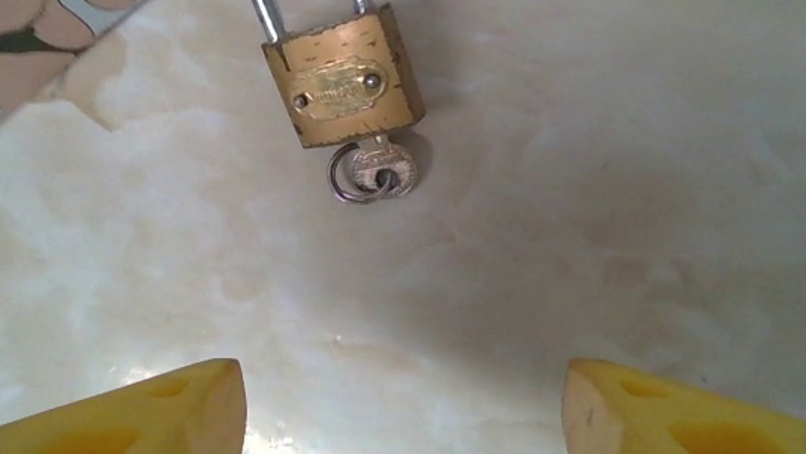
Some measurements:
gripper close to the padlock at (345, 78): should it move right or left to back off?

Right

Would the gripper's fingertips need to travel more than 30 mm in a straight line to reach the key at (375, 168)? Yes or no?

Yes

In the camera image, is the key at (375, 168) up or down from the padlock at (345, 78)?

Down

Does 100 mm of forward motion overshoot the padlock at (345, 78), in terms of where the gripper's fingertips end up? Yes or no?

Yes

